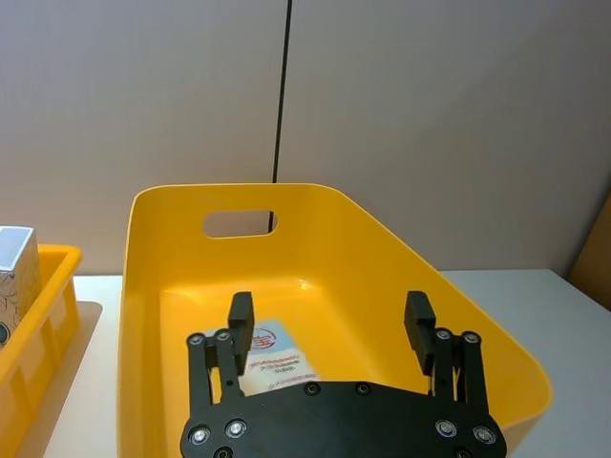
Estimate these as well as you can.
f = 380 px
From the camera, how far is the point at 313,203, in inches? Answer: About 16.1 in
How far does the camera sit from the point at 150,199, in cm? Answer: About 33.9 cm
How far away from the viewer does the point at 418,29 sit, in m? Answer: About 0.358 m
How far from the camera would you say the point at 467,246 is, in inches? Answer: About 19.5 in
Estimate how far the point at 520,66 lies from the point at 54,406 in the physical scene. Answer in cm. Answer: About 51.9 cm
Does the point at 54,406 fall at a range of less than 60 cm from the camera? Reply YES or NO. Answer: YES
